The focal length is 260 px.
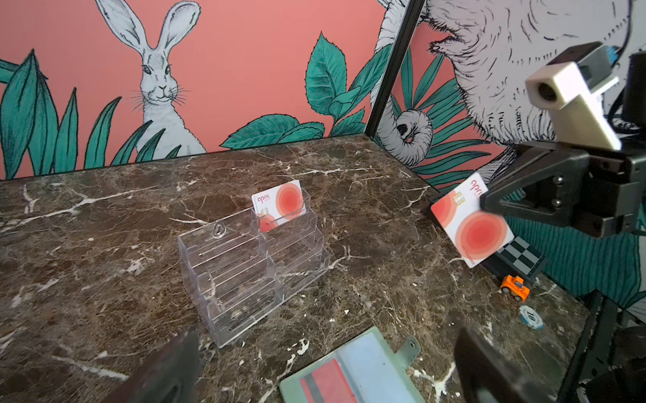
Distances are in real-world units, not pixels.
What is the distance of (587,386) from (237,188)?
2.133 ft

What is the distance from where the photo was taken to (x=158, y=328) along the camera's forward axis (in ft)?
1.081

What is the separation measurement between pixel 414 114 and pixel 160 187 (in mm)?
734

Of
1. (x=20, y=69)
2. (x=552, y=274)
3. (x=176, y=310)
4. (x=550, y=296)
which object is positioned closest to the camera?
(x=176, y=310)

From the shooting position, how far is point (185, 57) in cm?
51.0

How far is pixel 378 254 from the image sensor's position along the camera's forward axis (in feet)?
1.685

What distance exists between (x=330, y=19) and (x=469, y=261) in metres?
0.623

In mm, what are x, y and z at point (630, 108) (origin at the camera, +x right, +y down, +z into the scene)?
(292, -83, 245)

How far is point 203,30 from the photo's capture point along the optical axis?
0.501 meters

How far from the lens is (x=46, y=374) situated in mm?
275

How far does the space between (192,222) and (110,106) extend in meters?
0.259

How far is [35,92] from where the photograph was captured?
41.3cm

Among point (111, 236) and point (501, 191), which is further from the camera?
point (111, 236)

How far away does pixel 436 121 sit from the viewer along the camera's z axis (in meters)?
0.791

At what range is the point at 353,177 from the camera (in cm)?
69.2

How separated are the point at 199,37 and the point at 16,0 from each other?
23.9 centimetres

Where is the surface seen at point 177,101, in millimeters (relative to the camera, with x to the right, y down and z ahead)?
(-306, -197, 546)

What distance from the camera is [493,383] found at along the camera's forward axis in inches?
2.97

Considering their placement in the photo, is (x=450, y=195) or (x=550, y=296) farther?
(x=550, y=296)

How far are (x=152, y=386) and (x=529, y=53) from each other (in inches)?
31.96

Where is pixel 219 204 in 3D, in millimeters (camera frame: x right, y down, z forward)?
(-199, 5, 504)

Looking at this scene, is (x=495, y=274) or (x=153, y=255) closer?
(x=153, y=255)

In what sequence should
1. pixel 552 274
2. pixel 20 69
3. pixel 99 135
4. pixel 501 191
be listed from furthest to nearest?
pixel 552 274
pixel 99 135
pixel 20 69
pixel 501 191
